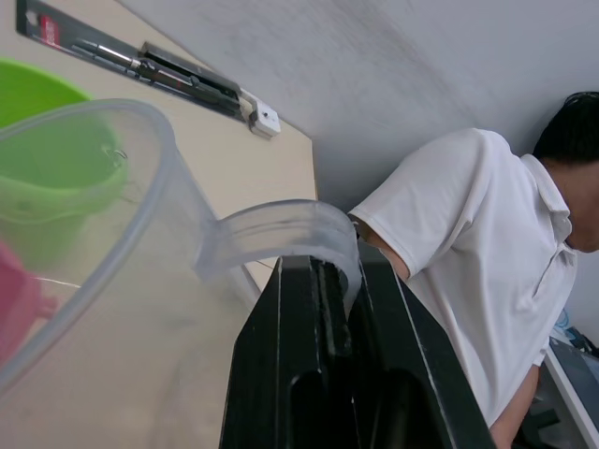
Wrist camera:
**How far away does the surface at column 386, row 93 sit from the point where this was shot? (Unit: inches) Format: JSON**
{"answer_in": 26.7}

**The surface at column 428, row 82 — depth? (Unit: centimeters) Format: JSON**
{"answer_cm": 66.9}

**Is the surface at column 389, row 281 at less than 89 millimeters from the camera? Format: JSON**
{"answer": true}

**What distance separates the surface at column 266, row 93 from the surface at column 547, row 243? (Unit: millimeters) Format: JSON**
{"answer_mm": 603}

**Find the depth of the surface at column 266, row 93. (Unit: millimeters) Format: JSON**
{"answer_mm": 660}

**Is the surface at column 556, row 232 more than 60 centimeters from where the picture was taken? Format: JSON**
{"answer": true}

